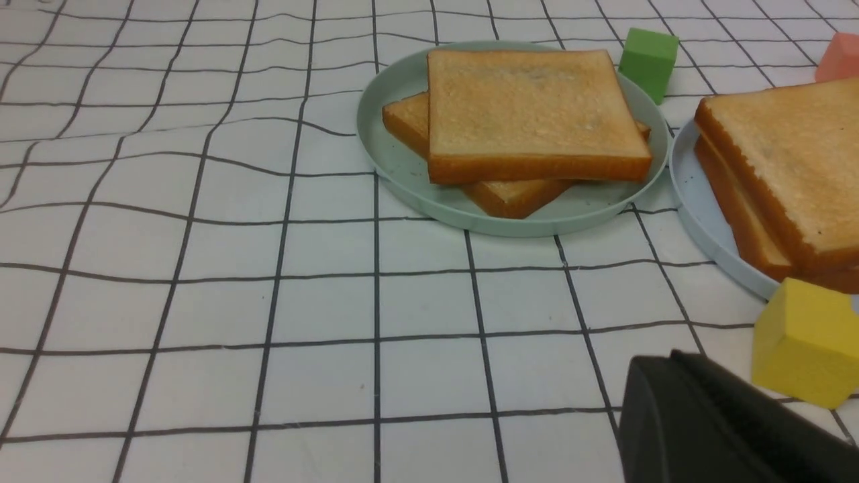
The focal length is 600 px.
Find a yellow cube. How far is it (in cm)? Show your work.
Location: (805, 342)
Opposite edges: (793, 397), (828, 289)
Apparent size = sqrt((828 - 793)^2 + (397 - 289)^2) = 114 px
Real size: about 4.7 cm
Distance from the camera = focal length * real size / apparent size = 600 * 4.7 / 114 = 24.7 cm
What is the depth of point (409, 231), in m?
0.318
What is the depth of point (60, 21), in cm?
44.7
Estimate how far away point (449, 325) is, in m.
0.277
